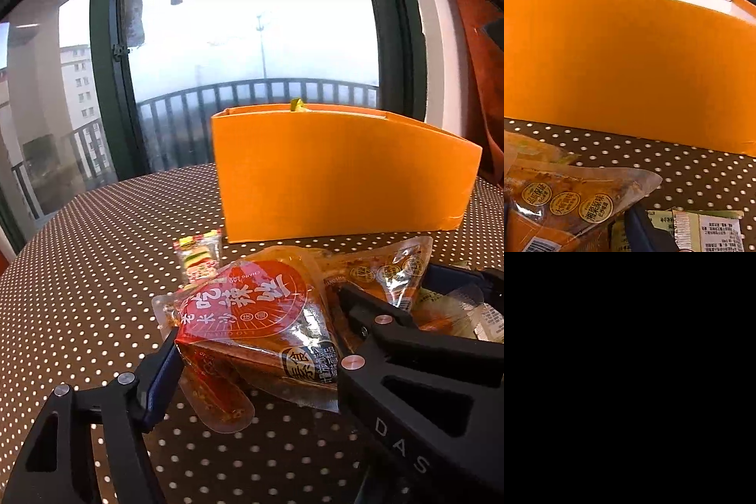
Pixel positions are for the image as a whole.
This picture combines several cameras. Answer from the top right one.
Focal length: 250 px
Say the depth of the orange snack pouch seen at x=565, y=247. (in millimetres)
95
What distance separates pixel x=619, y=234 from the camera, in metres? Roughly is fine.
0.12
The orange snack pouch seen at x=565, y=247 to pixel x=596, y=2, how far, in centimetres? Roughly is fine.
14
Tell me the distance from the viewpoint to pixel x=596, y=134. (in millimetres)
214
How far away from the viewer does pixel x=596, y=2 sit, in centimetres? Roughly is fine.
14
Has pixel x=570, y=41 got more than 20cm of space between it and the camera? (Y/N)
N
